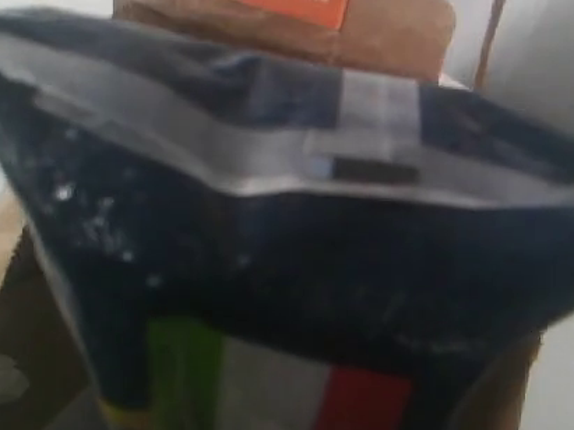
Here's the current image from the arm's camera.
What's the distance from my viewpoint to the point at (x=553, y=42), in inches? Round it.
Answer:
It's about 25in away.
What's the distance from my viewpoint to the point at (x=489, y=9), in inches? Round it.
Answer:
It's about 26in away.
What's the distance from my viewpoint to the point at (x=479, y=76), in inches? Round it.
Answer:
It's about 25in away.
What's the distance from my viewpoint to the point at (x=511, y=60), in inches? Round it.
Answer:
It's about 26in away.
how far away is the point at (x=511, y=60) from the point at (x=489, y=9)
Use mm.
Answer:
About 54mm.
